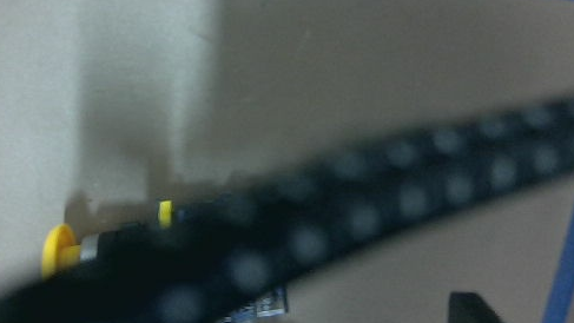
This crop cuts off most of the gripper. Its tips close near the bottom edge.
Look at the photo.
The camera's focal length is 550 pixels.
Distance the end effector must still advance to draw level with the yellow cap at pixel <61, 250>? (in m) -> The yellow cap at pixel <61, 250> is 0.034 m ahead.
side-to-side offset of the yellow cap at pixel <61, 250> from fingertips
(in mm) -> For the yellow cap at pixel <61, 250>: 74 mm to the left.
